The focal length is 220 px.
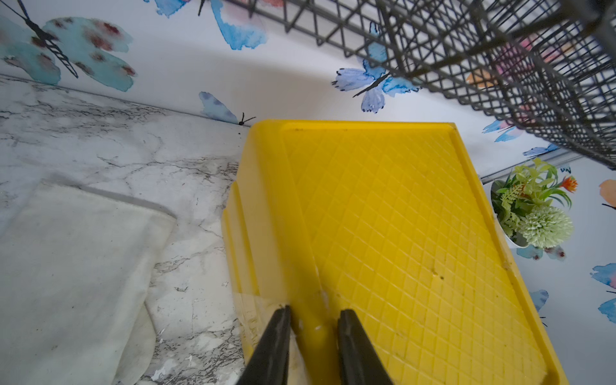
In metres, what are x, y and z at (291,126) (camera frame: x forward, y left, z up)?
(0.120, 0.011, 0.036)

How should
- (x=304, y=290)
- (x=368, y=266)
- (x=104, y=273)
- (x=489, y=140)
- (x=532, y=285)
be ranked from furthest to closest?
(x=532, y=285) > (x=489, y=140) > (x=104, y=273) > (x=368, y=266) > (x=304, y=290)

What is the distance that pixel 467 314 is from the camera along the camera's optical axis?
0.436 ft

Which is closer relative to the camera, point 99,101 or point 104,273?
point 104,273

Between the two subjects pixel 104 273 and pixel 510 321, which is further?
pixel 104 273

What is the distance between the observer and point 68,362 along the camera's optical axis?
192 millimetres

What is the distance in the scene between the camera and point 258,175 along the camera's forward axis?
4.23 inches

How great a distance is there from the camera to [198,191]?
0.952 ft

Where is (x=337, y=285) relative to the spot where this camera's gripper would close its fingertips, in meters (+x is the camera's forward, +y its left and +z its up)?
(0.006, -0.012, 0.011)

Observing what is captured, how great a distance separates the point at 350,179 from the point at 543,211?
41.9 centimetres

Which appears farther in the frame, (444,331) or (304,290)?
(444,331)

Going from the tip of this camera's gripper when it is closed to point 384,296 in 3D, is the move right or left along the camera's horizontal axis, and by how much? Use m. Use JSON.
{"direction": "right", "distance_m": 0.037}

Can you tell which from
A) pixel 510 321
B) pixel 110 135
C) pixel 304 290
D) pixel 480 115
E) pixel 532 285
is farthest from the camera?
pixel 532 285

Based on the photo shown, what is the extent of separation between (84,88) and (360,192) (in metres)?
0.370

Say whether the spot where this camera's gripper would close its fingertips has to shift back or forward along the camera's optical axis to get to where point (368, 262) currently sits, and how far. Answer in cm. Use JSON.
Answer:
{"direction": "forward", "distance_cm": 1.8}

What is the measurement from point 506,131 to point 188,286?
62.7cm

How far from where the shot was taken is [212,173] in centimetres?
30.6

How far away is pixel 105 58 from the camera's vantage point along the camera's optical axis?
242 millimetres

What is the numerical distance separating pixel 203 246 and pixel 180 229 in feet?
0.113

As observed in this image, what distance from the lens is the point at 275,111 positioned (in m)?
0.333

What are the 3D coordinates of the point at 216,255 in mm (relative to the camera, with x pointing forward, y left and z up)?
(278, 121, -71)

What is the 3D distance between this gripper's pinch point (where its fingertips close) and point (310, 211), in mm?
45

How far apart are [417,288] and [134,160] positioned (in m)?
0.330

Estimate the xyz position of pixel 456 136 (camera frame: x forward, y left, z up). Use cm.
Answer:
(18.5, -12.4, 4.8)

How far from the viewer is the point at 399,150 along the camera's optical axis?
0.502 feet

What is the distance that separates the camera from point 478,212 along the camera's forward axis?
6.76 inches

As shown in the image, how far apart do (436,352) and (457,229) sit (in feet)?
0.254
